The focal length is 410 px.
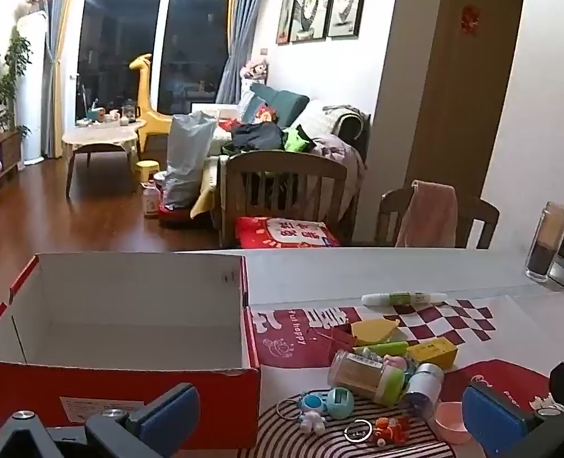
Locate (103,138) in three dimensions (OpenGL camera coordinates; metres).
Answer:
(-1.469, 0.774, -3.119)

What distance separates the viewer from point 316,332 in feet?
1.773

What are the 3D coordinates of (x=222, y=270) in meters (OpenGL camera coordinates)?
(-0.073, -0.050, -0.500)

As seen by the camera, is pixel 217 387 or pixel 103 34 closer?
pixel 217 387

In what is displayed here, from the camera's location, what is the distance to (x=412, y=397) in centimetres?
38.9

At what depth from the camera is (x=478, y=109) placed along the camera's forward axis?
2400 mm

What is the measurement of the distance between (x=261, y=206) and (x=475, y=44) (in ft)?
5.564

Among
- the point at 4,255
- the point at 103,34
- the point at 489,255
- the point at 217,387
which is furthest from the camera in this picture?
the point at 103,34

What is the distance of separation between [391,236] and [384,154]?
1185 mm

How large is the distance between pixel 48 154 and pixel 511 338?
485.8cm

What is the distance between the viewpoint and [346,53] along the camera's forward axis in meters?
2.569

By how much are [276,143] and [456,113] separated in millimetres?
1180

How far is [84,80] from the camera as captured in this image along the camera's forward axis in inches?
167.36

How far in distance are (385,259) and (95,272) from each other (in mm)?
533

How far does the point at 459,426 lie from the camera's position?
0.382 meters

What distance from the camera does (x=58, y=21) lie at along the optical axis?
3.711 m

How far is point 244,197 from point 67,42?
3.685 m

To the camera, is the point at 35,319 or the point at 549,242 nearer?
the point at 35,319

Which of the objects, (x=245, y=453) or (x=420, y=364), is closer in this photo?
(x=245, y=453)

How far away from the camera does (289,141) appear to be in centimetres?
214.0

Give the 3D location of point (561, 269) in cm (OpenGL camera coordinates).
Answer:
(63.7, -7.5, -78.3)

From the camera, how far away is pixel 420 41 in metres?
2.107

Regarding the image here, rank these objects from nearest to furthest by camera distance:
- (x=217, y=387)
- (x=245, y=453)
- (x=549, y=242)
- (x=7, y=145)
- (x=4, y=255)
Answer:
(x=217, y=387) → (x=245, y=453) → (x=549, y=242) → (x=4, y=255) → (x=7, y=145)
